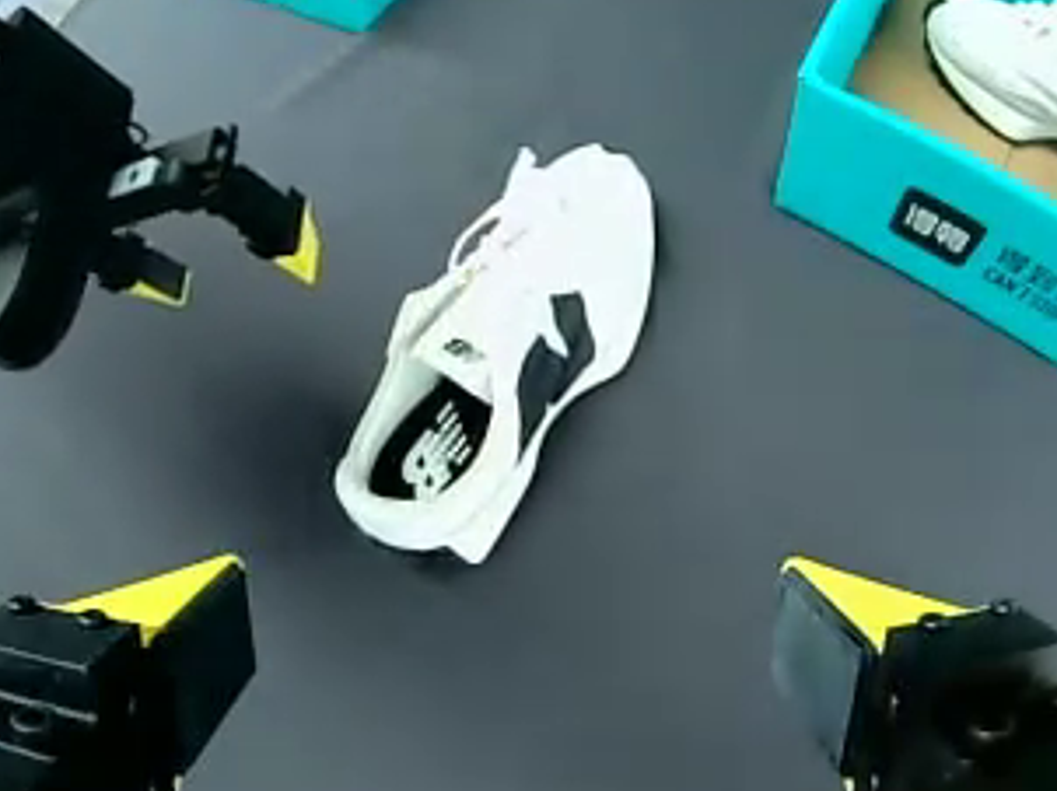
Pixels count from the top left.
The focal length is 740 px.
Operator: What does the white shoe at (537, 309) measure across? No need to be exact.
Robot: I'd put it at 0.11 meters.
